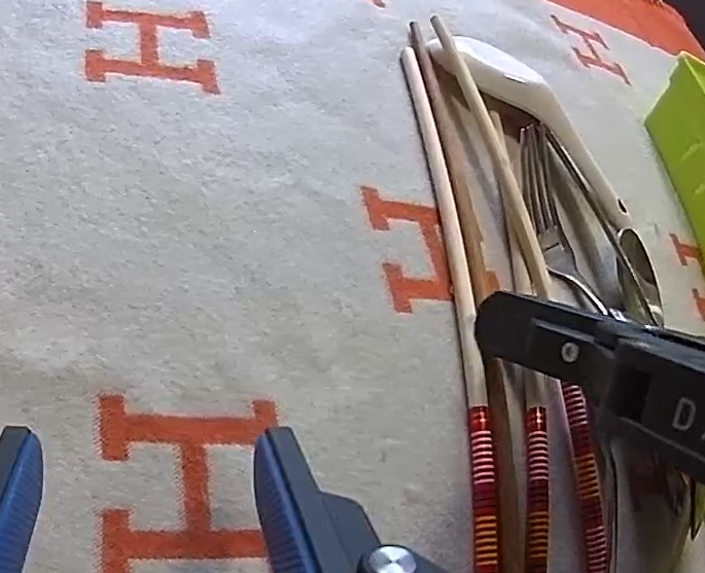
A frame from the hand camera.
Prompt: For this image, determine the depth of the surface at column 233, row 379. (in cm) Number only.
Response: 16.0

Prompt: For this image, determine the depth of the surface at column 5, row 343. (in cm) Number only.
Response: 13.7

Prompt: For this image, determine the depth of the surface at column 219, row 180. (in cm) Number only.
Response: 18.6

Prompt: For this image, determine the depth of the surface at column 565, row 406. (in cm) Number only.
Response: 20.0

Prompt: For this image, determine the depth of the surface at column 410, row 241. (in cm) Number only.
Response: 20.7

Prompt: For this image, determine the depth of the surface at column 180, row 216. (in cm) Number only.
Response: 17.5

